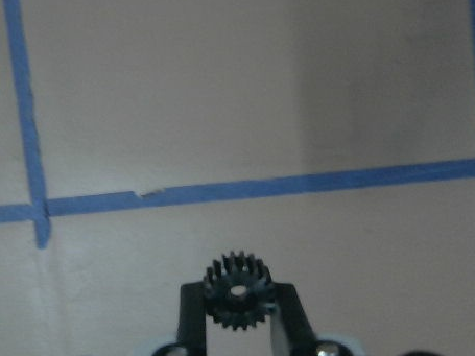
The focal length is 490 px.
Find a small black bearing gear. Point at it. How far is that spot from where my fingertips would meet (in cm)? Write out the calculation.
Where the fingertips would meet: pixel (237, 313), depth: about 16.0 cm
Small black bearing gear: pixel (239, 292), depth: about 14.6 cm
Ahead = object depth - fingertip depth = 14.6 - 16.0 = -1.4 cm
Right of the fingertips: about 0.0 cm
Down from the fingertips: about -1.1 cm
Straight-line distance = sqrt(ahead^2 + right^2 + down^2) = sqrt((-1.4)^2 + 0.0^2 + (-1.1)^2) = 1.8 cm
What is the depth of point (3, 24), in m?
0.27
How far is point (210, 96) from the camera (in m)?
0.26
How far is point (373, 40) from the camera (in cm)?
25.1
